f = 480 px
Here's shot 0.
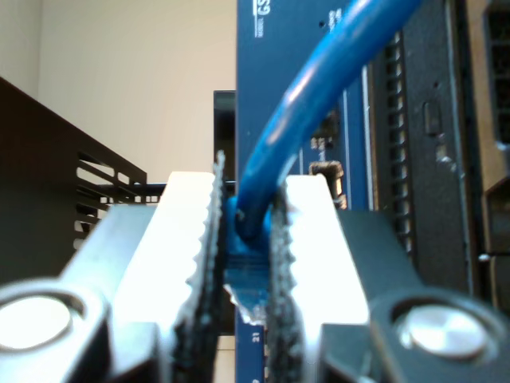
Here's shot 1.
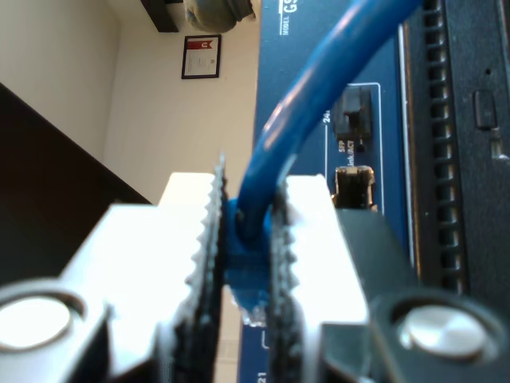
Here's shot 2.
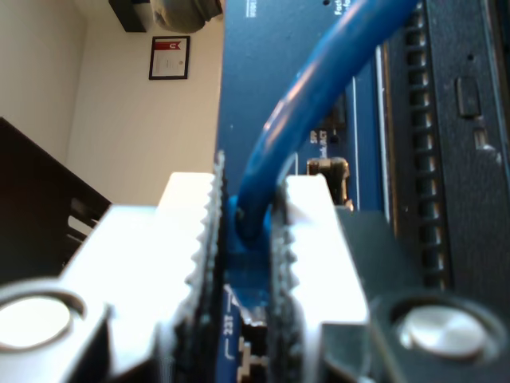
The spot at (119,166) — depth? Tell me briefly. Estimated at 14ft.
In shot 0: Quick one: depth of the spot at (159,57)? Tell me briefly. About 14ft from the camera.
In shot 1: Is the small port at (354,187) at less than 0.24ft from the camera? No
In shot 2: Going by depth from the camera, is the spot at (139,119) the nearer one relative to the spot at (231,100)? No
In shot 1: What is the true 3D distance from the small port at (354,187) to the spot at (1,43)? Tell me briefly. 12ft or so.
